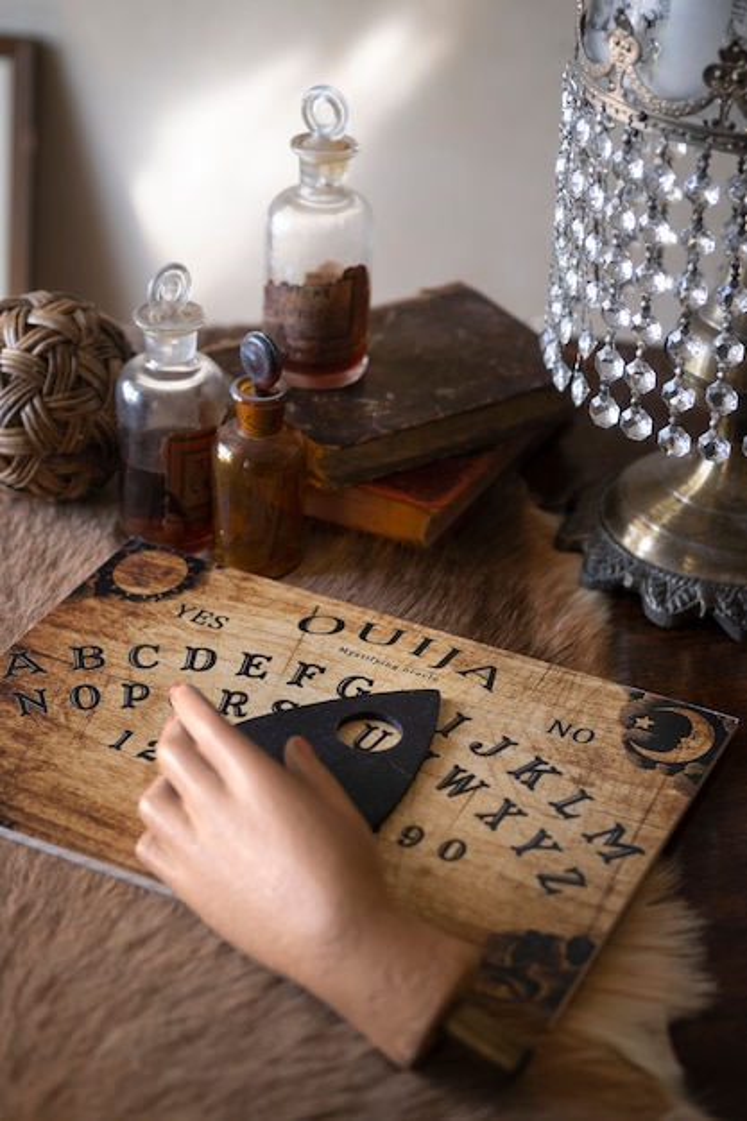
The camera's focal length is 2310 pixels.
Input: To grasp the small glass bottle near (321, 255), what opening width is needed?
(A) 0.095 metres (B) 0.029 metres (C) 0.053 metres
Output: (C)
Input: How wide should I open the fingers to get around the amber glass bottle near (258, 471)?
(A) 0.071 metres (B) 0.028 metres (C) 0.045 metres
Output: (C)
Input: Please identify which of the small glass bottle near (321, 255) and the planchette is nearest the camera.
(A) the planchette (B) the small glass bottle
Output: (A)
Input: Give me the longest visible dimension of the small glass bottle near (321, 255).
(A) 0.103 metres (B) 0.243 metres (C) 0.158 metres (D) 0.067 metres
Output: (C)
